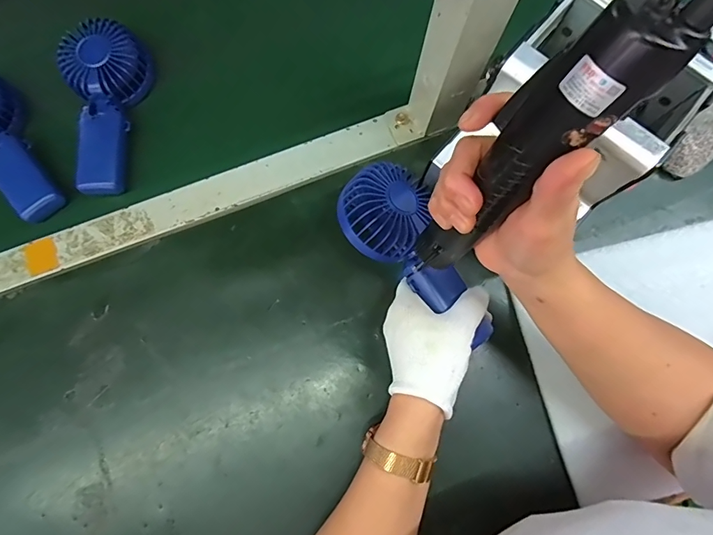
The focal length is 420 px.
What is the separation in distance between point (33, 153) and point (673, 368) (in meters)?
0.595

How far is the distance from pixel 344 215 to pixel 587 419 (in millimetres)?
281

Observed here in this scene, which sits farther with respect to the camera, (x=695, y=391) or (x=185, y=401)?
(x=185, y=401)

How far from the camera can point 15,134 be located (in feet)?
1.416

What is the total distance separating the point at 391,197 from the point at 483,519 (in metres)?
0.298

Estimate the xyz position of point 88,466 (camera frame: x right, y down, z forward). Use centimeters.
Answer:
(-24.1, 17.9, 36.9)

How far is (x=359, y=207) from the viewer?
0.366 metres

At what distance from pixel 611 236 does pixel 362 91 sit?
1.008 ft

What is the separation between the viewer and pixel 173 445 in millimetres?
378

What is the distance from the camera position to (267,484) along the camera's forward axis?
1.244ft

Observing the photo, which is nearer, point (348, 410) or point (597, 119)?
point (597, 119)

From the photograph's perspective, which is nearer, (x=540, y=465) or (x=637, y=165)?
(x=637, y=165)

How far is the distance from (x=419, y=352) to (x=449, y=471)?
0.466 ft

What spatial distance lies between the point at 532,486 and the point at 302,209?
0.333 metres

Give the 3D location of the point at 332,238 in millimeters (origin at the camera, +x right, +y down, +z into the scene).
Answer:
(-25, -29, 426)

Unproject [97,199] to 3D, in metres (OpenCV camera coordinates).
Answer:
(-0.266, -0.070, 0.422)

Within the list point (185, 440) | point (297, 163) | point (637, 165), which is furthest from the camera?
point (297, 163)

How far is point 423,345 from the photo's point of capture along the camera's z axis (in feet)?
1.088

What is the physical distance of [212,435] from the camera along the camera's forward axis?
0.382m

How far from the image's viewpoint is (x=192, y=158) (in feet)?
1.560

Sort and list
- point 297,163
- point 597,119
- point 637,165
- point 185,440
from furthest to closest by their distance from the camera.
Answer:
point 297,163
point 185,440
point 637,165
point 597,119

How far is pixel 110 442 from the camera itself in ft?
1.237

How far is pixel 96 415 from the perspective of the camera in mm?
380
